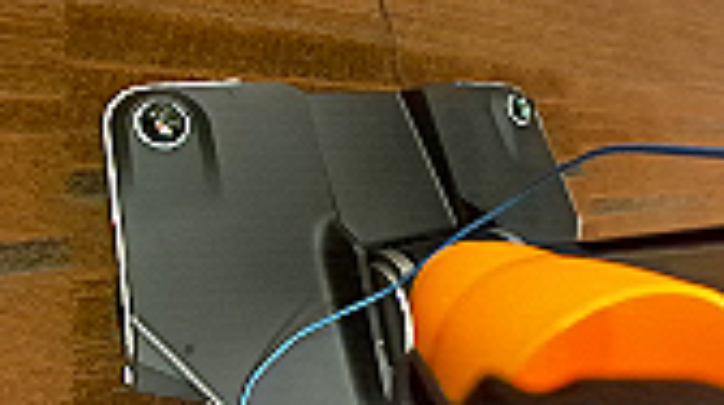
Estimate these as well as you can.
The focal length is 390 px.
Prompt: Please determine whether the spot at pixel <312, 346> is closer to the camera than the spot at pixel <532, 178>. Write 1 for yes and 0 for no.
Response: 1

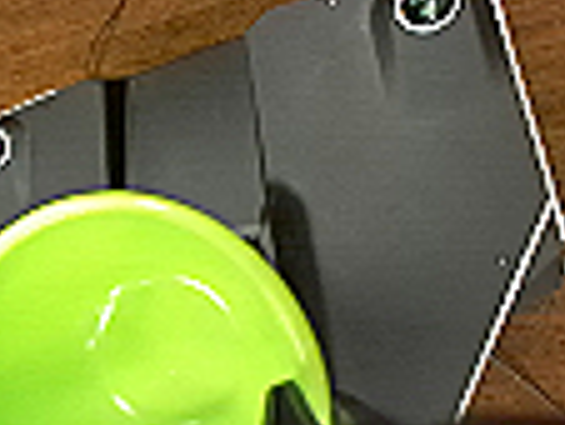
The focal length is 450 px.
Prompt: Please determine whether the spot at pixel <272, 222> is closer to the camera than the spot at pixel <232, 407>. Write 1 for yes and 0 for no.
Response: 0

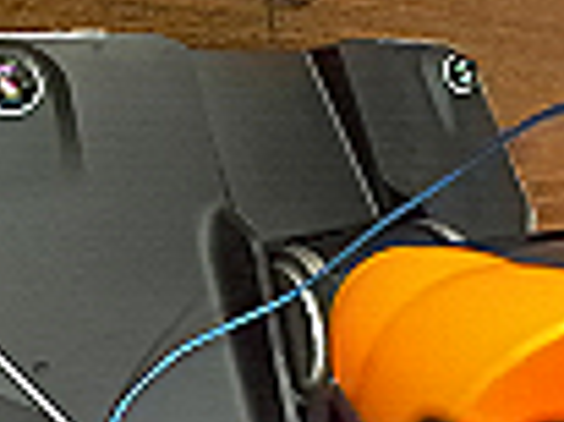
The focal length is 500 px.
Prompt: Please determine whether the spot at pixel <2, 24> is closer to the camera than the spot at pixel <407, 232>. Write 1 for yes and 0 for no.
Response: 0

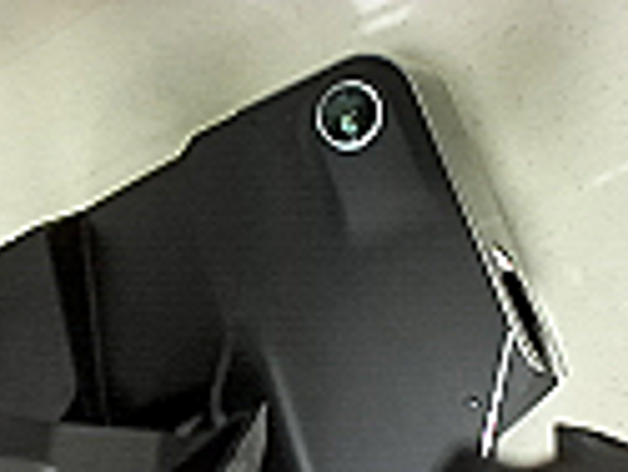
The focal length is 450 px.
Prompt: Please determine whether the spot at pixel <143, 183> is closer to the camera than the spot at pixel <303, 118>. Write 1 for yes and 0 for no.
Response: 0

